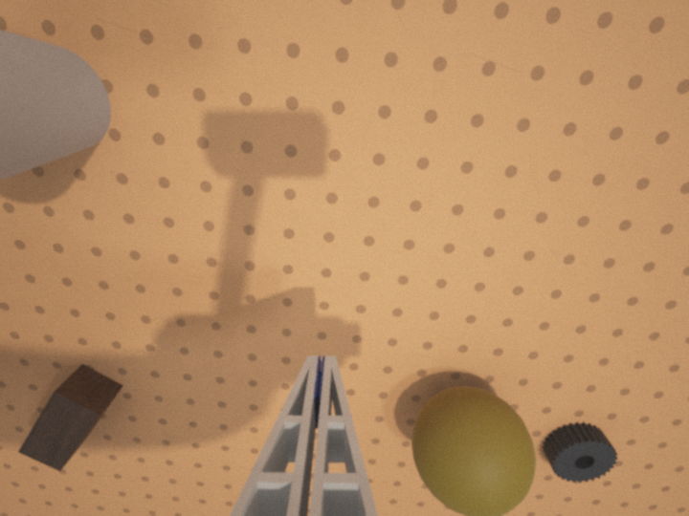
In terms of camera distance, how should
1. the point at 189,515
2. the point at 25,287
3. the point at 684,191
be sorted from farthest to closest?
the point at 189,515 > the point at 25,287 > the point at 684,191

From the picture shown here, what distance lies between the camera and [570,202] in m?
0.185

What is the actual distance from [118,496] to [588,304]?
0.372 metres

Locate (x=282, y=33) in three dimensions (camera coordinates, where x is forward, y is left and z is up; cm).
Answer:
(15.9, 2.7, 9.7)

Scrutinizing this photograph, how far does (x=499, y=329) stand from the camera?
0.218 metres

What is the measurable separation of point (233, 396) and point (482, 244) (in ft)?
0.610

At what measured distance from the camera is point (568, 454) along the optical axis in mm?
238

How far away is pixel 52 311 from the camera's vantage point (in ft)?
0.736

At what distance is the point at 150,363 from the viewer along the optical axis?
23.9 cm

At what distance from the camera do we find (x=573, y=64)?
0.160m

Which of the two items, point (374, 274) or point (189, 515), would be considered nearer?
point (374, 274)

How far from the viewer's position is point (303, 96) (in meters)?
0.169

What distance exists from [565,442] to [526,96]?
21.6cm

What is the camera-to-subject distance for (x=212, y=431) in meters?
0.262

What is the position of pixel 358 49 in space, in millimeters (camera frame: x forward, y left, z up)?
(161, -6, 91)

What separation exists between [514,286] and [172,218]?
0.190 metres
